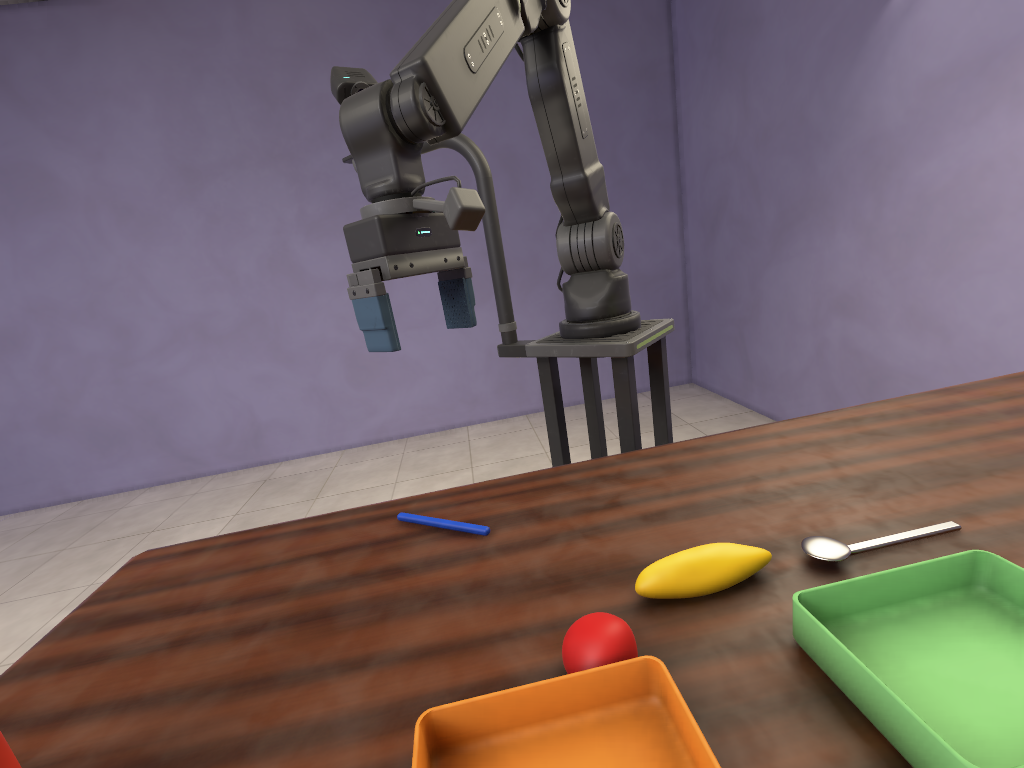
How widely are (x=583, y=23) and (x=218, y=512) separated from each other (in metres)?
3.465

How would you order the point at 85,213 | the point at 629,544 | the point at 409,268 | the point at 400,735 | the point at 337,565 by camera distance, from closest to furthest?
the point at 400,735, the point at 409,268, the point at 629,544, the point at 337,565, the point at 85,213

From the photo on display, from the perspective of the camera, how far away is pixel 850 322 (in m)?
1.887

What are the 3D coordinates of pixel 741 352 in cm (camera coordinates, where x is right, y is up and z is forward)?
(134.0, 18.4, 267.1)

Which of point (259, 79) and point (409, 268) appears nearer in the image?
point (409, 268)

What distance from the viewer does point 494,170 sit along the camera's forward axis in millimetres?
2821

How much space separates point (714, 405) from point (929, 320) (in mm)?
1327

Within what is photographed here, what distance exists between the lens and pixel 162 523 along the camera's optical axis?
2.444 metres

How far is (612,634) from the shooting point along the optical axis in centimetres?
29.2

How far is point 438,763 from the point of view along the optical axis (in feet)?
0.882

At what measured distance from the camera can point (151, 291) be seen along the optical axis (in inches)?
107.62

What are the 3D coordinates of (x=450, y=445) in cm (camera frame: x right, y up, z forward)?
(-38.8, -38.8, 288.4)

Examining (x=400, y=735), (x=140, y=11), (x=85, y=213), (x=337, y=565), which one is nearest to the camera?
(x=400, y=735)

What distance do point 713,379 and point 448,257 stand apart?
2945 mm

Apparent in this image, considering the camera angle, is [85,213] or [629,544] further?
[85,213]

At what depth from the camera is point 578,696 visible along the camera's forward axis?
0.915 feet

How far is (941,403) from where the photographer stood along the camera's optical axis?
63.2 cm

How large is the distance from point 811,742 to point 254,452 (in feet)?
11.057

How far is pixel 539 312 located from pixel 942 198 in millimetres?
2002

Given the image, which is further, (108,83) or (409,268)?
(108,83)

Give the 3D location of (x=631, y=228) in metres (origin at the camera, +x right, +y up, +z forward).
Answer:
(0.787, 1.024, 3.013)

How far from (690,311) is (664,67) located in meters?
1.515

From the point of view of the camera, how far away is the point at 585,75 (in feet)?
9.060
